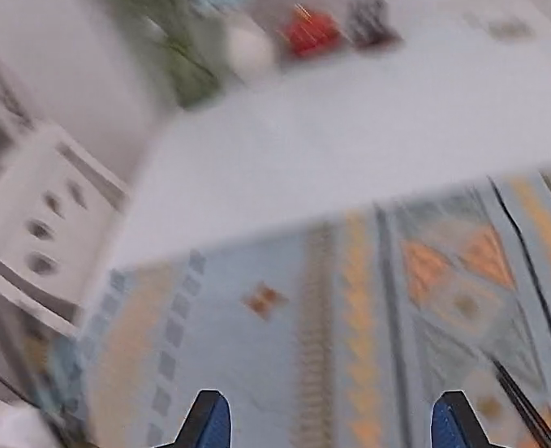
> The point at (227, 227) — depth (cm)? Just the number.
64.1
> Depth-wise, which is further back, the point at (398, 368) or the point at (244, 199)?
point at (244, 199)
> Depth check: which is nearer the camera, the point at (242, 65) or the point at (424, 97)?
point at (424, 97)
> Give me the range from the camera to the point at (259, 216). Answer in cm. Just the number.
63.6
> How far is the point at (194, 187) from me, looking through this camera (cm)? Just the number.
75.8
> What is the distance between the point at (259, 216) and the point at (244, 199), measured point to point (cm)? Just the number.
5.3
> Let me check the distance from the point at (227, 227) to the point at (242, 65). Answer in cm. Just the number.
44.3
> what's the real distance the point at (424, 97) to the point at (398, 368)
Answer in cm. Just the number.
46.3
